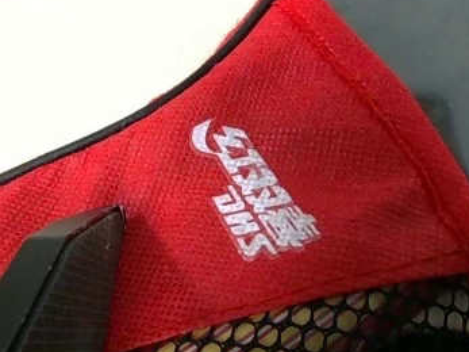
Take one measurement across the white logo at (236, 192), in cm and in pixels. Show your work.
True size ≈ 1.4 cm
Opposite edges: (214, 205), (274, 173)
Apparent size = √((274 - 214)² + (205 - 173)²) = 68 px
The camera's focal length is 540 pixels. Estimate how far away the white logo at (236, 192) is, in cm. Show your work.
Depth = focal length · true size / apparent size = 540 · 1.4 / 68 = 11.1 cm
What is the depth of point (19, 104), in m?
0.14
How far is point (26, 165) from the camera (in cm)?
11.9
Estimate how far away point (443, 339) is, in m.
0.09
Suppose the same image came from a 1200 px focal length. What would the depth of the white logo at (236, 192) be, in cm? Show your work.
Depth = focal length · true size / apparent size = 1200 · 1.4 / 68 = 24.7 cm
